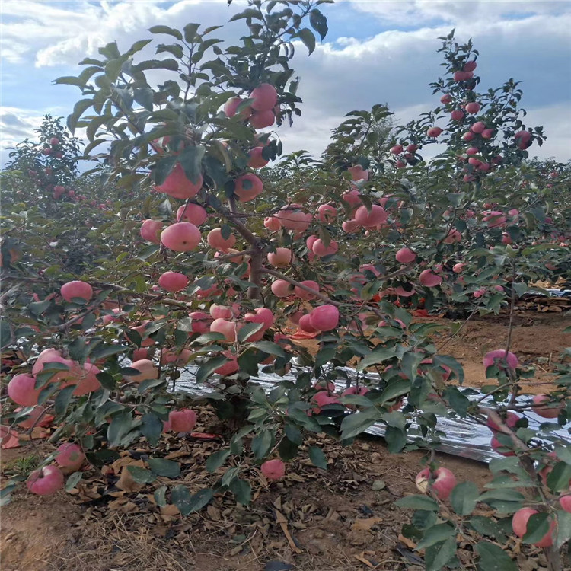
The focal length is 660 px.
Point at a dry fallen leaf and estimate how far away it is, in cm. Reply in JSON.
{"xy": [129, 478], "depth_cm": 170.6}
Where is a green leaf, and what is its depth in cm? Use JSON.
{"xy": [418, 502], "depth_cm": 110.6}
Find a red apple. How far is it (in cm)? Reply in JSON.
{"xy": [180, 184], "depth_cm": 136.2}
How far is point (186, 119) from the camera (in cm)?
130.5
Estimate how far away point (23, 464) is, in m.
1.800
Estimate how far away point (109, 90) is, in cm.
140.2
